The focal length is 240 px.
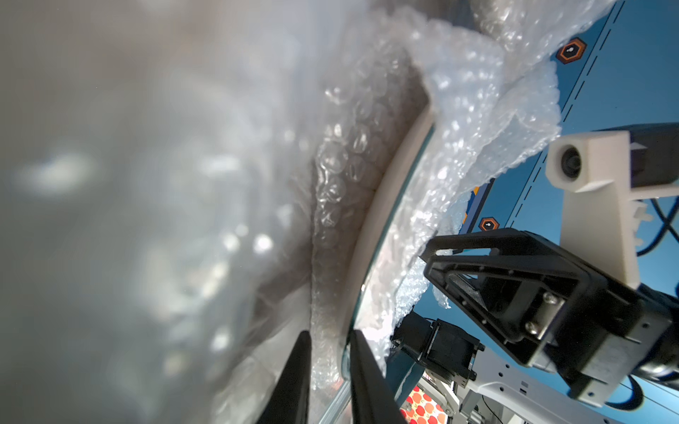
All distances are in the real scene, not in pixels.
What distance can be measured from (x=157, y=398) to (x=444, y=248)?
7.42 inches

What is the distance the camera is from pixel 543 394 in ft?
1.173

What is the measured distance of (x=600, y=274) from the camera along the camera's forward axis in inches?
5.24

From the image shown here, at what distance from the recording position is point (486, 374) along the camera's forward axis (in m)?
0.383

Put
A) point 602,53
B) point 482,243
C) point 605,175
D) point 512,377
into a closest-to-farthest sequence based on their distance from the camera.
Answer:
point 605,175 < point 482,243 < point 512,377 < point 602,53

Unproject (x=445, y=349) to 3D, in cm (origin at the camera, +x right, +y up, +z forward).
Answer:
(20.2, -23.4, 42.0)

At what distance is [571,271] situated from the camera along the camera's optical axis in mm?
132

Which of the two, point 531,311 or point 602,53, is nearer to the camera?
point 531,311

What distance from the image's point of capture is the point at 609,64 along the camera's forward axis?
472mm

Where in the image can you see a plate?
[389,191]

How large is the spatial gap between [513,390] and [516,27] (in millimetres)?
462

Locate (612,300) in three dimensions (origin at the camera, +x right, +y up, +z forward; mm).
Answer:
(153, -47, 129)

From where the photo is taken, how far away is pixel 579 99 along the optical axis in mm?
504

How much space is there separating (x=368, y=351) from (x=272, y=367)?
0.054 meters

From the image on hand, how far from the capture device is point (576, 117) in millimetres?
511

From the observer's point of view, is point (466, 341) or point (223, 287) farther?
point (466, 341)

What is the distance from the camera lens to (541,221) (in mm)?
577

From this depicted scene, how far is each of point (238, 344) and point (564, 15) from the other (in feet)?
0.635
